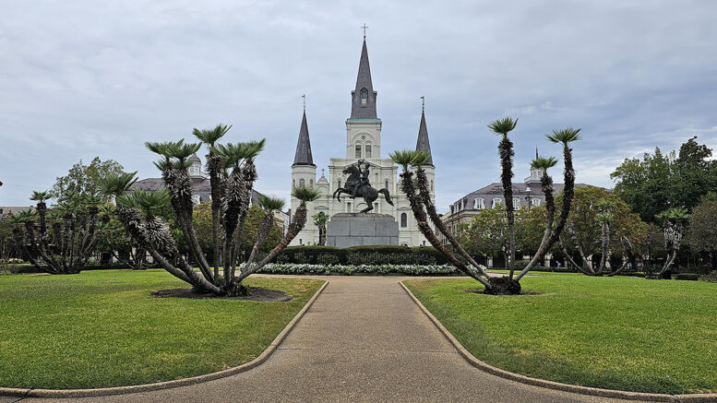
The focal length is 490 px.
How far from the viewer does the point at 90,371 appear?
7.66 m

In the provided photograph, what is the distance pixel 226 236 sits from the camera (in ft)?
52.9

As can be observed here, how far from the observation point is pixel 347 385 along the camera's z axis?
25.0ft

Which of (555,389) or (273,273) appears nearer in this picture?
(555,389)

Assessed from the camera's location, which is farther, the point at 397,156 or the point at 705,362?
the point at 397,156

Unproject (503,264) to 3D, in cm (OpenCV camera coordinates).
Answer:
(2223, 963, 7550)

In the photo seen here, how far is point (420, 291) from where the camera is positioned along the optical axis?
769 inches

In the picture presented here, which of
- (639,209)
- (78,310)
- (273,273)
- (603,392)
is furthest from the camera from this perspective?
(639,209)

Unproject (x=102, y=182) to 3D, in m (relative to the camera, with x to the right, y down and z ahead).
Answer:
(-7.32, -0.55, 14.09)

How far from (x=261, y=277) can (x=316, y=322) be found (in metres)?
13.9

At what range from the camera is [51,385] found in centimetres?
712

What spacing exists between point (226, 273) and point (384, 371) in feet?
30.3

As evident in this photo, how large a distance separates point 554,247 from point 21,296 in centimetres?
5423

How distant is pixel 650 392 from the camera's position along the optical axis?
7.20 meters

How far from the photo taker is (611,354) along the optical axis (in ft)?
29.3

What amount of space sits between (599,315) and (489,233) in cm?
4798

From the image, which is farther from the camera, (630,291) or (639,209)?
(639,209)

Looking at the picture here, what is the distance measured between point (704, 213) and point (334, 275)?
3284cm

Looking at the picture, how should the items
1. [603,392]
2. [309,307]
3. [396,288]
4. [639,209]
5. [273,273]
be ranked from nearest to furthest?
[603,392], [309,307], [396,288], [273,273], [639,209]

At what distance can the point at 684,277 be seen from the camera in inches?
1337

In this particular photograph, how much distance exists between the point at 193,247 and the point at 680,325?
44.5ft

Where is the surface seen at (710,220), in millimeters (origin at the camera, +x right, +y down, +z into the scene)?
(28717, 1583, 40188)

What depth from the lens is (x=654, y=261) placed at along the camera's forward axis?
218 feet
